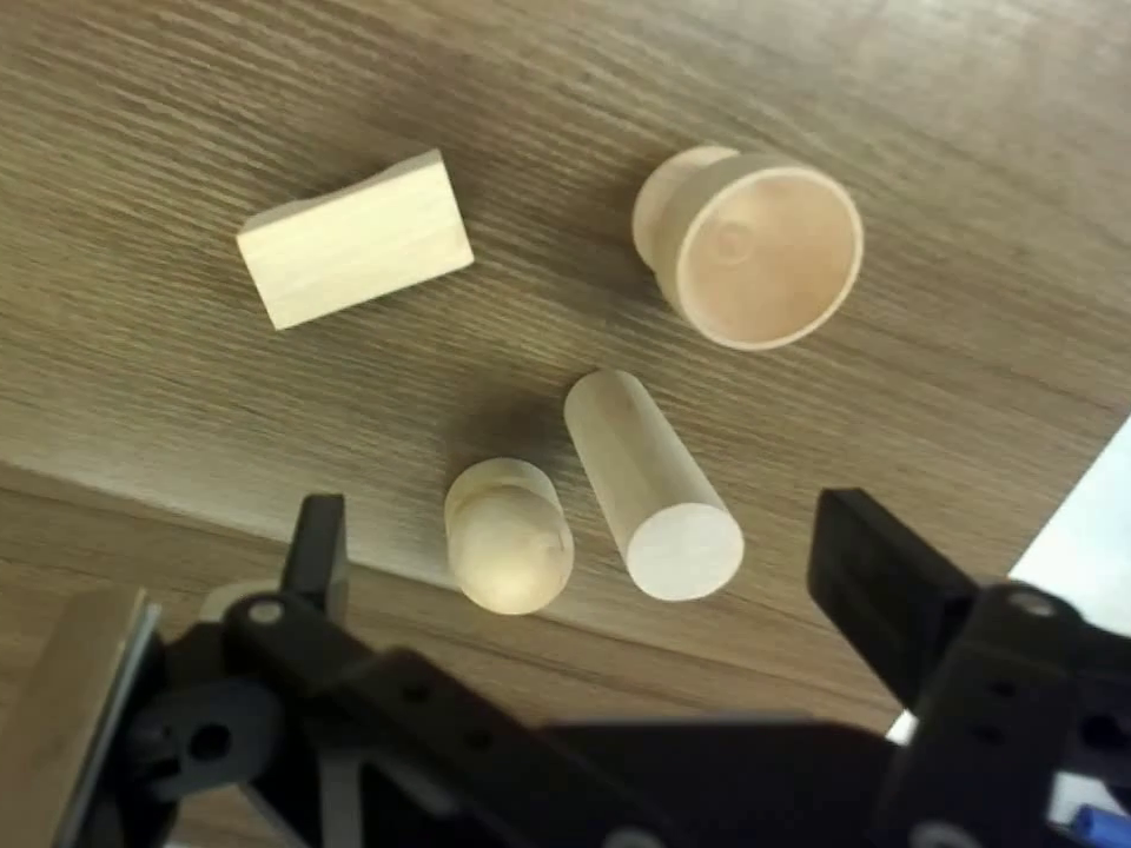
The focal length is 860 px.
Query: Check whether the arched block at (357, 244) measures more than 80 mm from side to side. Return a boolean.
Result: false
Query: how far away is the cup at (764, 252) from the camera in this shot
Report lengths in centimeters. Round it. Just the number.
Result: 24
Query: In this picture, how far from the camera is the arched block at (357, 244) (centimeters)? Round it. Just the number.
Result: 25
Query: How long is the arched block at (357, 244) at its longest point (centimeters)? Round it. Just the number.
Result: 6
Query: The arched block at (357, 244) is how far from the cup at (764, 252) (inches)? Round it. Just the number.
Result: 4
